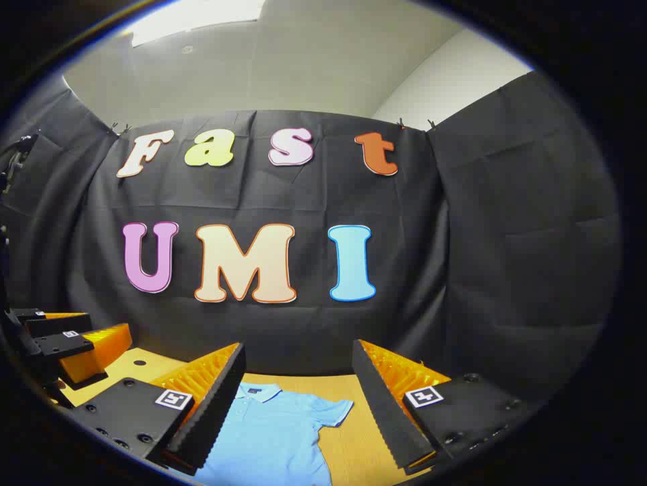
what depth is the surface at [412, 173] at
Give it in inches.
about 35.9 in
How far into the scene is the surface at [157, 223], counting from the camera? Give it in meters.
about 0.601 m
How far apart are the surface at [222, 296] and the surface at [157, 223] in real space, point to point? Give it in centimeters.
about 39.1 cm
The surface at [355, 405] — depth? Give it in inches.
about 17.4 in
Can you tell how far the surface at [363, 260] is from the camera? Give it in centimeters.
about 76.2 cm
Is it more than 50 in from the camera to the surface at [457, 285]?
no
